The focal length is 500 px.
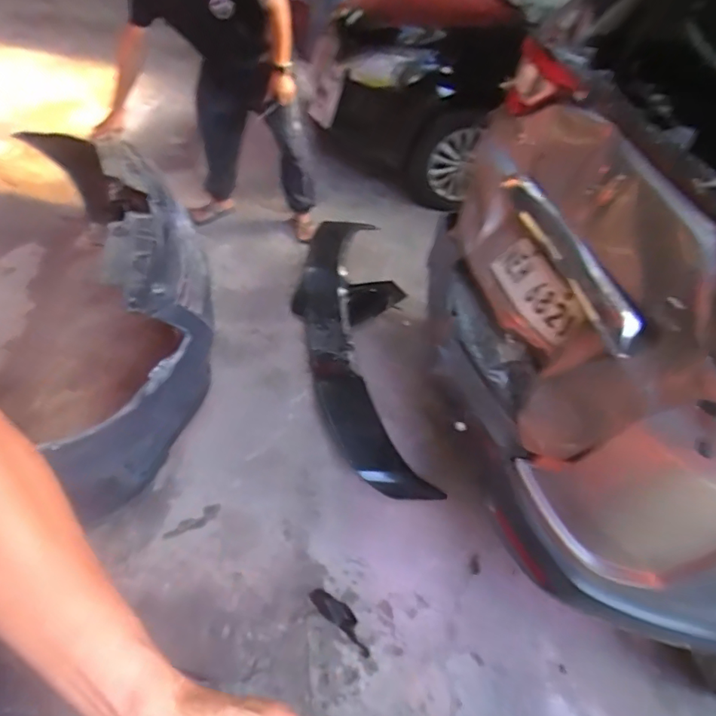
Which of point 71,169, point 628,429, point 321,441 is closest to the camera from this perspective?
point 628,429

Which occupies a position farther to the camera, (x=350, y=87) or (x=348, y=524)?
(x=350, y=87)

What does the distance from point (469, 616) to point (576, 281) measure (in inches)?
34.76

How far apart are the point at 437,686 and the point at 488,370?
78.4 centimetres

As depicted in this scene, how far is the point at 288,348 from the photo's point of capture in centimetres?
182.5

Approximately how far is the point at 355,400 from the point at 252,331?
20.37 inches

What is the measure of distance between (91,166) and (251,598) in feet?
5.635

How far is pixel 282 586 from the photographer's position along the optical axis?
128.2 centimetres

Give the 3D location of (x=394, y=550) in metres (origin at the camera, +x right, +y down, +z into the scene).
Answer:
(0.100, 0.528, 1.382)

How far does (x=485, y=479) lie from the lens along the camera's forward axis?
3.748 ft

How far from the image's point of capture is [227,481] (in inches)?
57.92

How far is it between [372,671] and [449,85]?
2375 millimetres

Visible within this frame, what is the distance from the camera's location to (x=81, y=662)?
30.9cm

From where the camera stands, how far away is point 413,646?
1.237 metres

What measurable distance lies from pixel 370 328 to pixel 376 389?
0.343 m

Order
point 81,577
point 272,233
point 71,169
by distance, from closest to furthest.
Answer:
1. point 81,577
2. point 71,169
3. point 272,233

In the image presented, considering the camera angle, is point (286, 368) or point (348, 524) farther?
point (286, 368)

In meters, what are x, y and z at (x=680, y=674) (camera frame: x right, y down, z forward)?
(0.801, 0.784, 1.251)

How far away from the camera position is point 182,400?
4.905ft

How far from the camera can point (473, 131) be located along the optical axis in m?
2.339

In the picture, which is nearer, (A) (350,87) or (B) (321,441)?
(B) (321,441)

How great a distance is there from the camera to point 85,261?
2105 millimetres

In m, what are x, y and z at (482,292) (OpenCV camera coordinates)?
(0.371, -0.196, 1.498)
